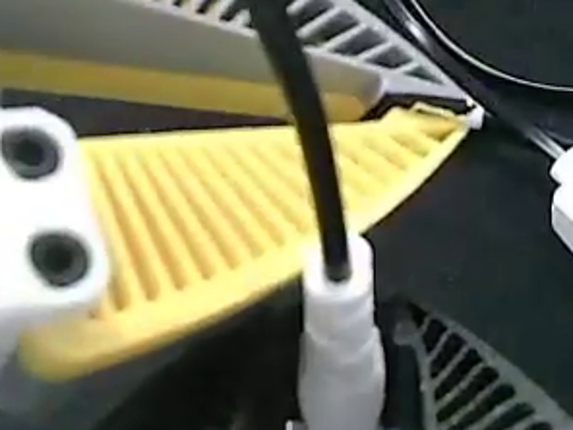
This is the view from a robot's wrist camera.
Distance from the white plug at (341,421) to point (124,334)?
about 1.4 in
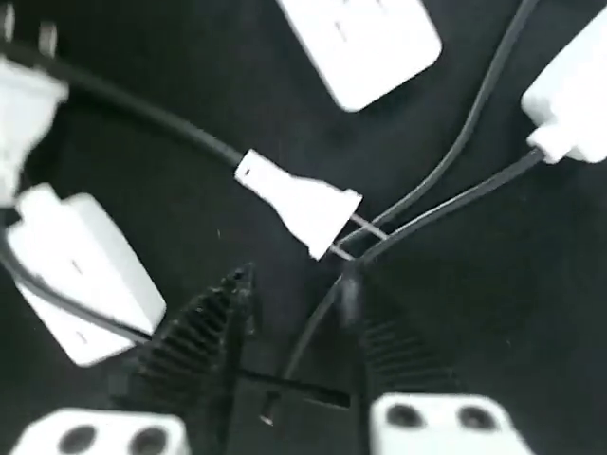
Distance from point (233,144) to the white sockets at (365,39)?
about 2.1 in
